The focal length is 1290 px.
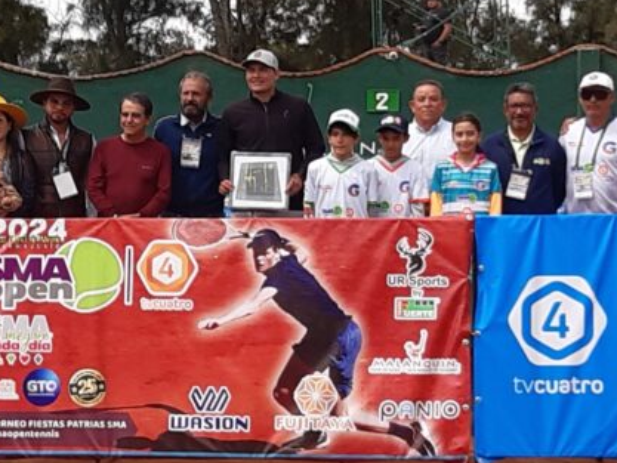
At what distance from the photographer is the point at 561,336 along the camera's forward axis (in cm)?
703

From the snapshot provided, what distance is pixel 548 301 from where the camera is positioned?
7021mm

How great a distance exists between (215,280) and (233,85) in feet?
36.5

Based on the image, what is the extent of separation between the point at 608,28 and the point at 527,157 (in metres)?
37.9

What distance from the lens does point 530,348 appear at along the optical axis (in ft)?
23.1

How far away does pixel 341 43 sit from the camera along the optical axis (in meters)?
47.2

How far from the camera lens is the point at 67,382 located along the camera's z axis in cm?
697

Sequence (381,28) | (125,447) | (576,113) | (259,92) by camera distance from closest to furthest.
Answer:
(125,447)
(259,92)
(576,113)
(381,28)

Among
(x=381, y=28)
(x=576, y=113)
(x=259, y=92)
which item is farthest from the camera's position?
(x=381, y=28)

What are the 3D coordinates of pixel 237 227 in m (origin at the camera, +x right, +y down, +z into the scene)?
(-0.39, -0.02, 7.02)

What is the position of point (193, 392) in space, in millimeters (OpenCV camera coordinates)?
(-623, 868, 6961)

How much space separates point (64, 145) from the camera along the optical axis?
312 inches

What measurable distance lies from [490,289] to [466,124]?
1.05 m

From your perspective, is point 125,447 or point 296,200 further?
point 296,200

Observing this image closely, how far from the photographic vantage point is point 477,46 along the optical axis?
33741 millimetres

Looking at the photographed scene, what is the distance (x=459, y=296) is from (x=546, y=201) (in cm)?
104

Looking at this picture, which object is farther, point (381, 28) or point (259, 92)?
point (381, 28)

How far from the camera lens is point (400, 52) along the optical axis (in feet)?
58.9

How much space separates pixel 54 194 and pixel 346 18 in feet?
133

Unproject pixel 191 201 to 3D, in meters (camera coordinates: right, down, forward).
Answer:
(-0.74, -0.19, 8.18)

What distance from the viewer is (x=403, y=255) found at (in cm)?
701

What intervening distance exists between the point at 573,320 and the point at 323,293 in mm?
1346

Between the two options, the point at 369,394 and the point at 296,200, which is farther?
the point at 296,200
